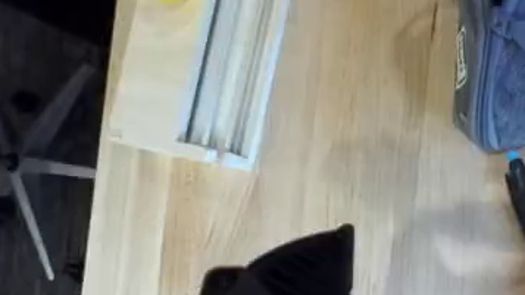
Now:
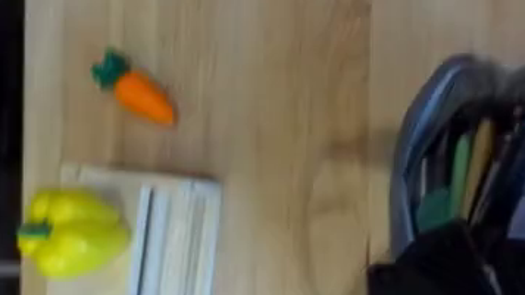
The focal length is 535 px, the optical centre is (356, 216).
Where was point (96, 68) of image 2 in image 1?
out of view
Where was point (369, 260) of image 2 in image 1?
[434, 18]
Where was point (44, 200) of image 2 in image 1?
out of view
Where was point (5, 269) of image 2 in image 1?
hidden
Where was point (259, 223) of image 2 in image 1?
out of view
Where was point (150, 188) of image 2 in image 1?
out of view
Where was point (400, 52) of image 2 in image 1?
out of view
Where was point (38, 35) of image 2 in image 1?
out of view
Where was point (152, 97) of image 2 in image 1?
out of view
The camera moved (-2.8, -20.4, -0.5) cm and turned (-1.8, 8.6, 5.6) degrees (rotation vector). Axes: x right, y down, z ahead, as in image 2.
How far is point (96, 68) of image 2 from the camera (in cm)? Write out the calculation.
In image 1: out of view, so can't triangulate
Depth by eye: about 43.8 cm
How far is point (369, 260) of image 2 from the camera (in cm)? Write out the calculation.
In image 1: (434, 18)
Lens distortion: small
With the camera's turn undone = (434, 18) rotated by (1.8, -8.6, -5.6) degrees = (333, -2)
Parallax in y = -2 - 260 = -262 px
Pixels from centre = -2 - 216 = -218 px
Depth = (focal length * move down - pixels from centre * move ahead) / parallax = (535 * (-20.4) - (-218) * (-0.5)) / (-262) = (-10914 - 109) / (-262) = -11023 / (-262) = 42.1 cm
